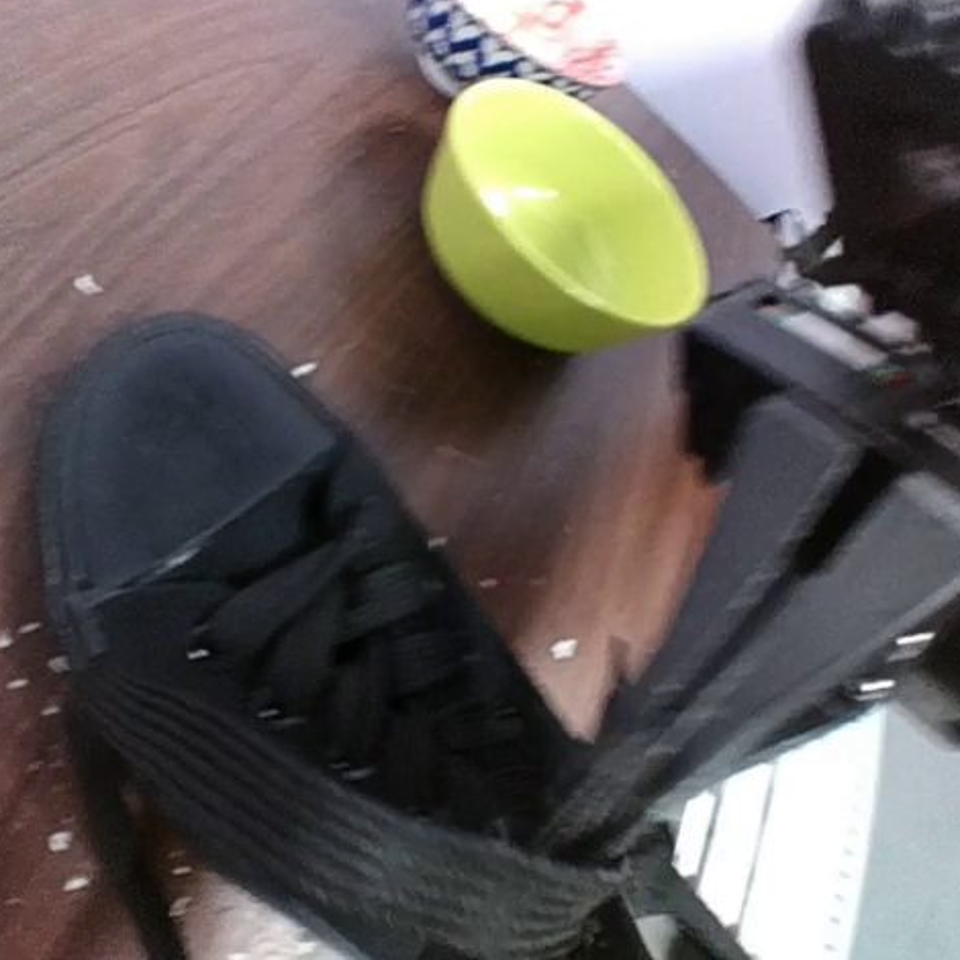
(1) To group a napkin with the black shoe, which side of the photo, left or right, should it be placed on?
Solution: left
(2) To centre the black shoe in view, should the wrist camera pan right or left?
Solution: left
